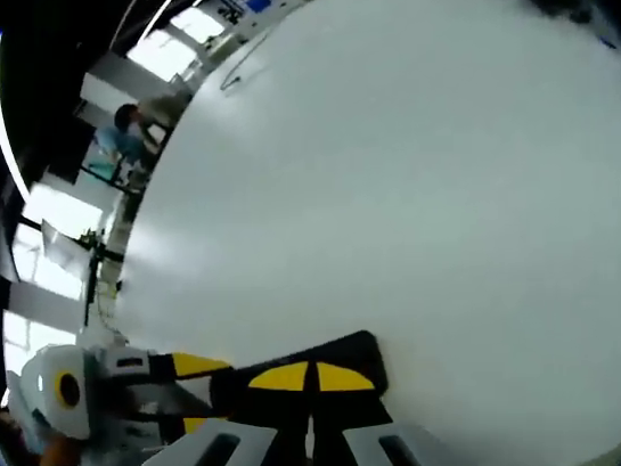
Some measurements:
Taking depth into account, what's the distance between the black remote seen at (362,350) and pixel (210,199)? Roughly is fine. Tell me briefly.
Answer: Around 0.29 m, point to point.
Estimate how far from the lens the black remote seen at (362,350) is. Roughly is fine. Tell me briefly.
Answer: 0.11 m, roughly.
I'd like to know the distance between pixel (186,149) and pixel (468,214). Roughly is fine. Tell me briefly.
Answer: The distance is about 0.62 m.
In this picture, how far from the camera is pixel (210,199)? Roughly is fine. Tell me briefly.
Answer: Looks like 0.32 m.
I'm checking: pixel (186,149) further than 0.9 m from the camera?
Answer: no
